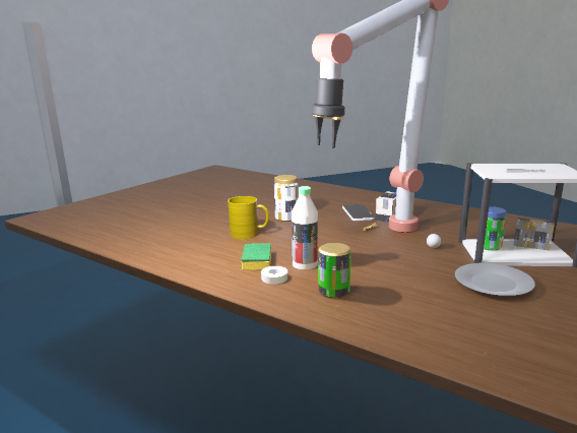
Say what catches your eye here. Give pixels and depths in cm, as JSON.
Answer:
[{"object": "box", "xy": [385, 206], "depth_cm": 164.0}, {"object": "can", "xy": [334, 269], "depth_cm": 113.5}, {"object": "jar", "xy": [495, 229], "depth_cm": 135.6}]

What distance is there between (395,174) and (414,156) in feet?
0.258

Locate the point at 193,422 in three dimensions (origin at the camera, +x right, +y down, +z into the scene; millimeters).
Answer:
(-348, 754, 1853)

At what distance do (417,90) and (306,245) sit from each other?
1.828 feet

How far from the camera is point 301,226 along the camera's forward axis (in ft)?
4.194

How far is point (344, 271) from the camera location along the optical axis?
3.750ft

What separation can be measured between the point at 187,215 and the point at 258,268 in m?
0.530

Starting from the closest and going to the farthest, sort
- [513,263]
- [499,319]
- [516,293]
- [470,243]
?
[499,319] < [516,293] < [513,263] < [470,243]

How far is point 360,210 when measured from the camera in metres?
1.744

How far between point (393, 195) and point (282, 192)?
36.5 cm

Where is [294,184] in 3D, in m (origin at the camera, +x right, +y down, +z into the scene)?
(0.019, -0.102, 1.645)

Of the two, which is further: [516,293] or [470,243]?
[470,243]

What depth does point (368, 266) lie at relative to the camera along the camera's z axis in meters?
1.322

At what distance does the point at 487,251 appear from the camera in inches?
54.23

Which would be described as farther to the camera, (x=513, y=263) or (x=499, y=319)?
(x=513, y=263)

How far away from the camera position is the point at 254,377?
209.9 cm

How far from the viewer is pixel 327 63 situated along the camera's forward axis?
125.6 centimetres

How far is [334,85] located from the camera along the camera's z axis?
1.262m
